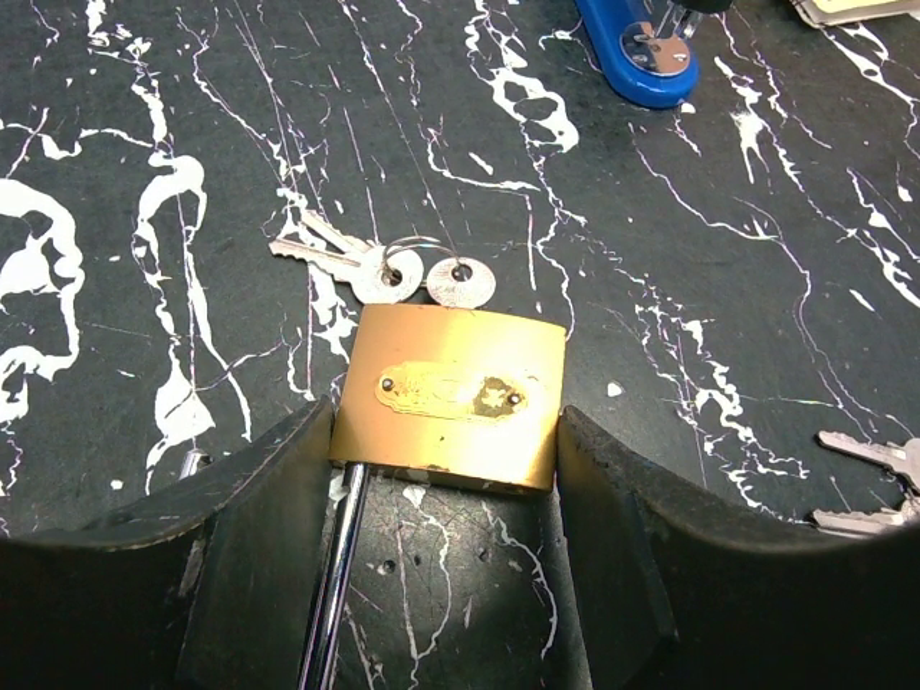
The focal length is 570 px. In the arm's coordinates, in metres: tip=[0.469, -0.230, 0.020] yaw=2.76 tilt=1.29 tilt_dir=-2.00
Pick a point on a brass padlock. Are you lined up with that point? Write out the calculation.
Brass padlock: pixel (452, 396)
Going straight down, the gripper lands at: (442, 420)
Error right in the image ≈ 0.001 m
Error up in the image ≈ 0.004 m
Image right, in the arm's axes = (cos(yaw), sin(yaw)) = (cos(2.76), sin(2.76)) = (-0.928, 0.372)
Image up, in the arm's axes = (-sin(yaw), cos(yaw)) = (-0.372, -0.928)
Move = error right × image right + error up × image up = 0.001 × (-0.928, 0.372) + 0.004 × (-0.372, -0.928) = (-0.002, -0.003) m
Target = tip + move = (0.469, -0.230) + (-0.002, -0.003) = (0.467, -0.233) m
Distance to move = √((-0.002)² + (-0.003)²) = 0.004 m
Lined up (within 0.02 m)? 0.004 < 0.02, so yes
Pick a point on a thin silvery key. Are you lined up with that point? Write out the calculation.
Thin silvery key: pixel (378, 283)
Going straight down, the gripper lands at: (442, 420)
Error right in the image ≈ -0.019 m
Error up in the image ≈ 0.042 m
Image right, in the arm's axes = (cos(yaw), sin(yaw)) = (cos(2.76), sin(2.76)) = (-0.928, 0.372)
Image up, in the arm's axes = (-sin(yaw), cos(yaw)) = (-0.372, -0.928)
Move = error right × image right + error up × image up = -0.019 × (-0.928, 0.372) + 0.042 × (-0.372, -0.928) = (0.002, -0.046) m
Target = tip + move = (0.469, -0.230) + (0.002, -0.046) = (0.471, -0.276) m
Distance to move = √(0.002² + (-0.046)²) = 0.046 m
Lined up (within 0.02 m)? 0.046 ≥ 0.02, so no
